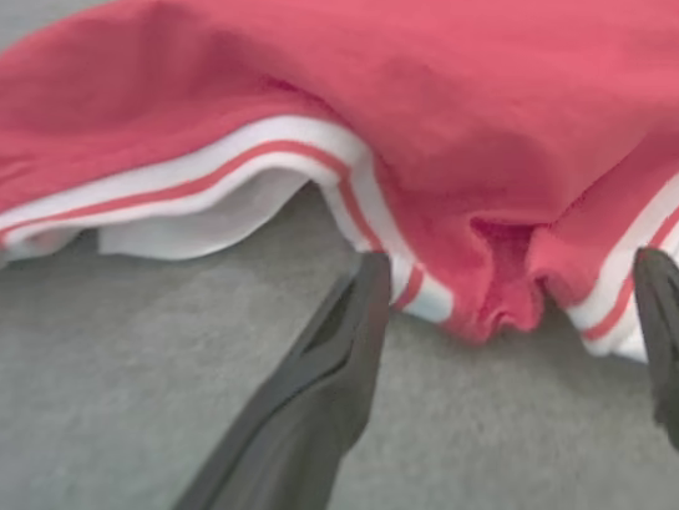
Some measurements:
distance from camera to pixel [389, 459]: 5.3 inches
estimated depth of pixel [622, 312]: 5.6 inches
3D distance between pixel [389, 459] and pixel [511, 316]: 1.7 inches
